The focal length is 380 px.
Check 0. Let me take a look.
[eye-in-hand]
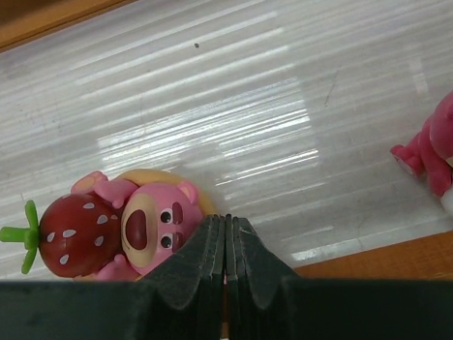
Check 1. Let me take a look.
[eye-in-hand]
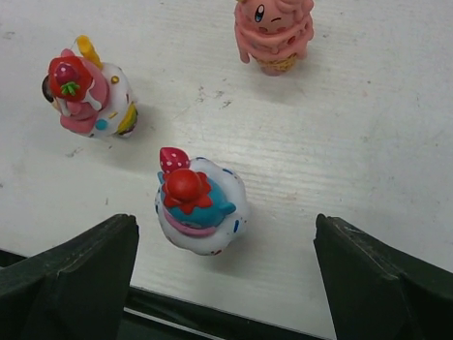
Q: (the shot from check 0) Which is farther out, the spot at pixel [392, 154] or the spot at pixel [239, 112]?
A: The spot at pixel [239, 112]
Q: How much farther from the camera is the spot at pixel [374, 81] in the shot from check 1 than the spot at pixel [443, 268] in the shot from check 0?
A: 0.087m
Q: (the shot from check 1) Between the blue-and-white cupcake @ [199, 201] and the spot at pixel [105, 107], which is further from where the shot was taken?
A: The spot at pixel [105, 107]
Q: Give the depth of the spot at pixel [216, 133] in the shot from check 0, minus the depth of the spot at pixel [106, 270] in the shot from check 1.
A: 0.072m
